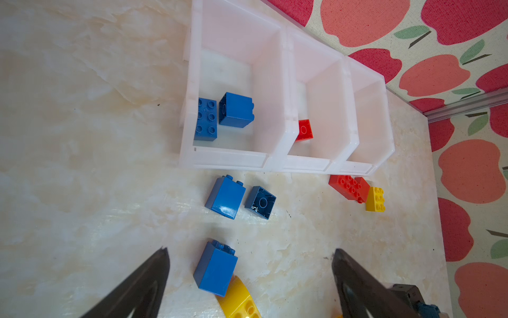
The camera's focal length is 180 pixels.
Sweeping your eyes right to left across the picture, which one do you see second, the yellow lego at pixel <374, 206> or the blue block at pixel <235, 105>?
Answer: the blue block
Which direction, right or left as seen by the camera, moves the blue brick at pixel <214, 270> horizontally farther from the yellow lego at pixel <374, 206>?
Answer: left
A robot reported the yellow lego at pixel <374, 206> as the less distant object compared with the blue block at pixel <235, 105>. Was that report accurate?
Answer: no
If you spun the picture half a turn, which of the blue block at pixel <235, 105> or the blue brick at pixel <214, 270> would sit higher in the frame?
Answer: the blue brick
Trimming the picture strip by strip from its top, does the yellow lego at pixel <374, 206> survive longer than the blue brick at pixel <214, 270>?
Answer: no
